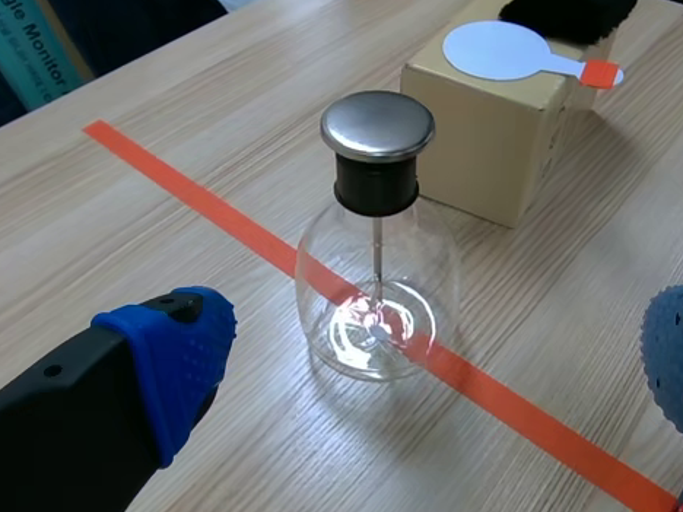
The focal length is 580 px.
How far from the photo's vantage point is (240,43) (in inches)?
23.95

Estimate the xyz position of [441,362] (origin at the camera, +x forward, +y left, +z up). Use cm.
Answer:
(34.2, -6.1, -6.5)

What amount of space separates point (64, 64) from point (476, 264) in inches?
19.10

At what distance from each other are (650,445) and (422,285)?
0.155 meters

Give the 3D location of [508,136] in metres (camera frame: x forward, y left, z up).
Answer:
(0.357, -0.105, 0.075)

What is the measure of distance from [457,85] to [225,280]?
0.198m

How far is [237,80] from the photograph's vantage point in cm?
56.2

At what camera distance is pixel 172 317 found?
0.095 meters

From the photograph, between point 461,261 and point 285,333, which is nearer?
point 285,333

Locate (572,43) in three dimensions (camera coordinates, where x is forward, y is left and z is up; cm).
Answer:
(37.4, -15.3, 14.1)

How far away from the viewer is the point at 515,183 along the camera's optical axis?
379mm

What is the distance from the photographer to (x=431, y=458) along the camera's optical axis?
0.995 ft

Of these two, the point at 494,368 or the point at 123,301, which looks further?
the point at 123,301

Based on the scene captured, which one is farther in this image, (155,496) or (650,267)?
(650,267)

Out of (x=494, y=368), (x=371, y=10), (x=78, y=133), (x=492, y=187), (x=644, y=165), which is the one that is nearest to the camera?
(x=494, y=368)

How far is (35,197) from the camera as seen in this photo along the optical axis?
18.58 inches

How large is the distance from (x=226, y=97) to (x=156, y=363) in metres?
0.489

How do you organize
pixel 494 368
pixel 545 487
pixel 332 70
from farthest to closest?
1. pixel 332 70
2. pixel 494 368
3. pixel 545 487

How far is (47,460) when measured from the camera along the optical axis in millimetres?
71

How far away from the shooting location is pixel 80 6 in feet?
1.965

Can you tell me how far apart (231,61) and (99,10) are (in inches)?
5.90

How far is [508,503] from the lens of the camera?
0.283m

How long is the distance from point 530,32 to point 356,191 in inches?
8.24
